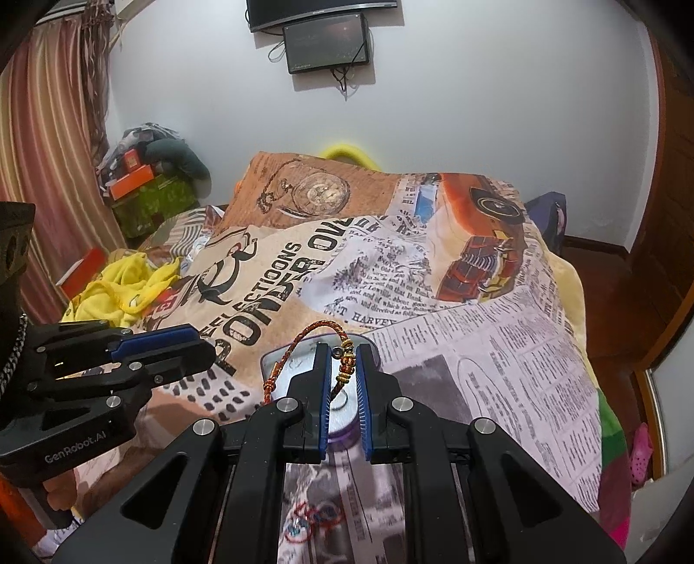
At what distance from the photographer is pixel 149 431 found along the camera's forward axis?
6.07 inches

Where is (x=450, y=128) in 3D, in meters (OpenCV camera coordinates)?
(0.556, -0.788, 1.075)

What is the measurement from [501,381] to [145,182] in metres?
1.702

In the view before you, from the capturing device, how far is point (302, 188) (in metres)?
0.586

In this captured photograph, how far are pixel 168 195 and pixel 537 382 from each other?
1801 millimetres

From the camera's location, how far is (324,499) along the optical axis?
144 mm

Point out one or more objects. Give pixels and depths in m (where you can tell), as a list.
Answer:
- newspaper-print bedspread (498,347): 0.223 m
- red-and-gold thread bracelet (299,342)

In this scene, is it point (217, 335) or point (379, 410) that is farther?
point (217, 335)

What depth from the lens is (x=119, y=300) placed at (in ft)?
1.539

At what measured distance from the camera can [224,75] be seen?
1.051m

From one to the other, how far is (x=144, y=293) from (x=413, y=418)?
602mm

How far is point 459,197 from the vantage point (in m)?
0.565

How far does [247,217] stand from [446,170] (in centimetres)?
111.0

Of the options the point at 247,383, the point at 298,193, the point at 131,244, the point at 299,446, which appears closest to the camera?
the point at 299,446

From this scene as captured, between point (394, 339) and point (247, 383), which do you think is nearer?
point (247, 383)

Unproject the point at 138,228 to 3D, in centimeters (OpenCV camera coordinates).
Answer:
(-125.9, -37.0, 130.9)

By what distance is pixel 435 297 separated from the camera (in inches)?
12.01

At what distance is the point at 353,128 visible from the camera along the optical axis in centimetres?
119.5
